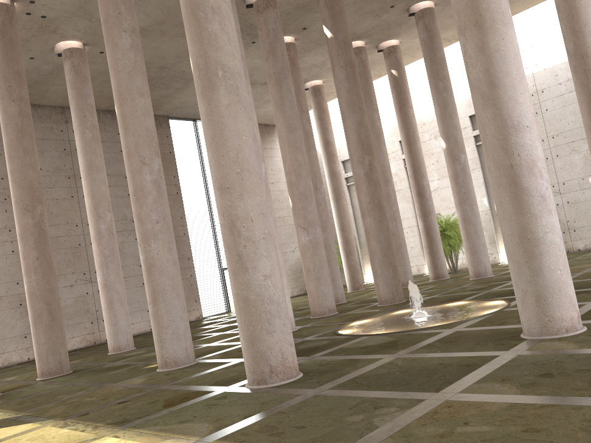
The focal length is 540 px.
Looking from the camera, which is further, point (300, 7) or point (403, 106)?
point (403, 106)

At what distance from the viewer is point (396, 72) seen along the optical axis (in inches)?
916

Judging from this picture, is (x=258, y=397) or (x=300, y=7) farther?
(x=300, y=7)

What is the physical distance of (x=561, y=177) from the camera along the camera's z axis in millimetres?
23662

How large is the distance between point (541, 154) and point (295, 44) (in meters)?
15.3

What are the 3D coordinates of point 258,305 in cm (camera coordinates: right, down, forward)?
(-55, 124, 789)

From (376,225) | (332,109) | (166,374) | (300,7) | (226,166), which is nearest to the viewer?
(226,166)

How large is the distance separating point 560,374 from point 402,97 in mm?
18948

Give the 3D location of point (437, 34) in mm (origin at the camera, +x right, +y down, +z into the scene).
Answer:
(5324, -7020, 20193)

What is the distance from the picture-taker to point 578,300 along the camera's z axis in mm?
10212

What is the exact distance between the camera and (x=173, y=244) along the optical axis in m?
11.9

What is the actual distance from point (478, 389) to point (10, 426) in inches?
284

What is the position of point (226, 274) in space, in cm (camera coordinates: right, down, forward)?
(-361, 280, 2821)

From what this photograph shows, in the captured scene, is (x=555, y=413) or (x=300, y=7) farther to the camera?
(x=300, y=7)

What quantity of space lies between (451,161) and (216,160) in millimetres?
13670

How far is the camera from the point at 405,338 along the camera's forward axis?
31.6 feet

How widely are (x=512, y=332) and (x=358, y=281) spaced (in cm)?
1757

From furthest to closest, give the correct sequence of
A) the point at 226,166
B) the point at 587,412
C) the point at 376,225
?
1. the point at 376,225
2. the point at 226,166
3. the point at 587,412

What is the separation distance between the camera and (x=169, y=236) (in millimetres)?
11807

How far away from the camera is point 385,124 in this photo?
29863 mm

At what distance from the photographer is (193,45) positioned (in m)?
8.36

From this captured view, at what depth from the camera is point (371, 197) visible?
646 inches

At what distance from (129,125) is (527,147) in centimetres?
814
